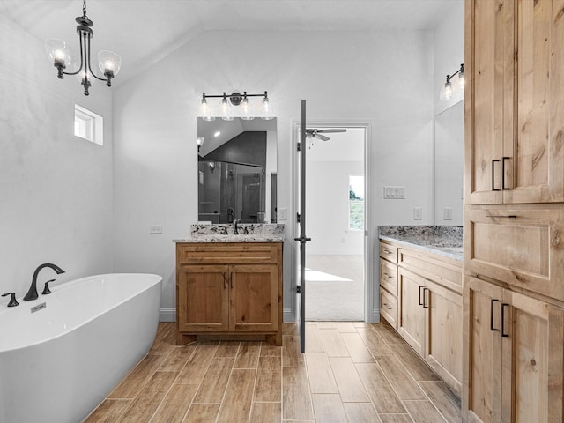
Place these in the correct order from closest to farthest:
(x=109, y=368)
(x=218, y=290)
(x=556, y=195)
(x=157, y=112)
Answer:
(x=556, y=195)
(x=109, y=368)
(x=218, y=290)
(x=157, y=112)

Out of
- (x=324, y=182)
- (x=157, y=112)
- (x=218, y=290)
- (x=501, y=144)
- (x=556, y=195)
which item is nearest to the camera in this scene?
(x=556, y=195)

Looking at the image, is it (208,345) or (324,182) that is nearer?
(208,345)

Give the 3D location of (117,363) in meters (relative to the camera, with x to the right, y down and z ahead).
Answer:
(-1.03, 0.95, 2.12)

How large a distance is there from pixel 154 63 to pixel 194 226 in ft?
5.51

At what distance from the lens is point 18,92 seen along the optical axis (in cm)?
226

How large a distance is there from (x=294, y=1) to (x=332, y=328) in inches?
119

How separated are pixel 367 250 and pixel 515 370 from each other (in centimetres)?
216

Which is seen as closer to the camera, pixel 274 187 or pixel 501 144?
pixel 501 144

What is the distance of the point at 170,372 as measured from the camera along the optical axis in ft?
7.83

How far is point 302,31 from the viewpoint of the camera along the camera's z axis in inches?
135

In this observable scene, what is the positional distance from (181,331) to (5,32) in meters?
2.45

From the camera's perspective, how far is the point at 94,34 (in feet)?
8.89

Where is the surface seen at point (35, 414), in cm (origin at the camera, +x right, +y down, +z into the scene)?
(-108, 89, 149)

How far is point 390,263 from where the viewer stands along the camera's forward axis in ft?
10.3

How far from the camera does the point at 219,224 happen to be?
3461 mm

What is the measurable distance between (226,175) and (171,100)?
3.10ft

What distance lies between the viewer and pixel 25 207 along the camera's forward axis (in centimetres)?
233

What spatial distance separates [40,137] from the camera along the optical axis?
8.07 feet

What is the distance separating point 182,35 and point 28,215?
2119mm

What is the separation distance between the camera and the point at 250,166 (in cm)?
347

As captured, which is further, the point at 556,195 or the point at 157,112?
the point at 157,112

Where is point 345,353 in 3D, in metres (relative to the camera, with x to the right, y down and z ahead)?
(0.51, 1.13, 2.70)
